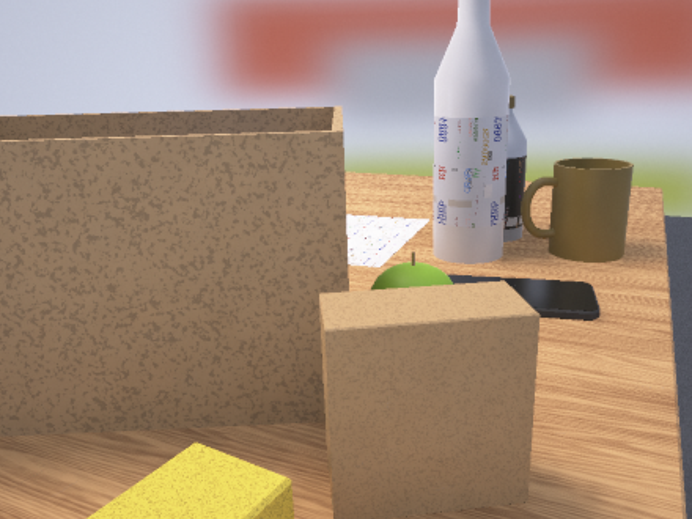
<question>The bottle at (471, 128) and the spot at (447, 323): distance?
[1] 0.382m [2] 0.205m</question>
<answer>1</answer>
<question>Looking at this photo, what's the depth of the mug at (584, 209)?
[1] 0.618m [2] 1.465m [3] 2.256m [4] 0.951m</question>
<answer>1</answer>
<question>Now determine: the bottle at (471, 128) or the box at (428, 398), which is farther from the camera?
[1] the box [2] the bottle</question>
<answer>2</answer>
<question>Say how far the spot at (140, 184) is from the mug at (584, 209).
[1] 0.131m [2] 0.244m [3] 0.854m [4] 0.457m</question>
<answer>4</answer>
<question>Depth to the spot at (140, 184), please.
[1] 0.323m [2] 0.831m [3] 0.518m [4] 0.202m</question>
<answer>1</answer>
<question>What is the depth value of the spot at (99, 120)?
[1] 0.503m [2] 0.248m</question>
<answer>1</answer>
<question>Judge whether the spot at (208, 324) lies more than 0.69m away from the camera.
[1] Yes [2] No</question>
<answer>2</answer>
